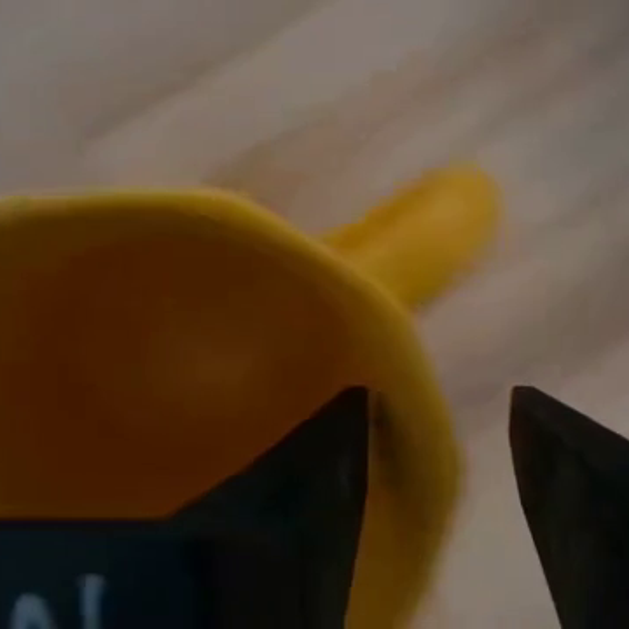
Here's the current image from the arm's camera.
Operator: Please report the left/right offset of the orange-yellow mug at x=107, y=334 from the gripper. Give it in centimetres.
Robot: 8.7 cm to the left.
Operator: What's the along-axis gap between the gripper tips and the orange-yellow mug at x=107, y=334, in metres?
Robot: 0.042 m or so.
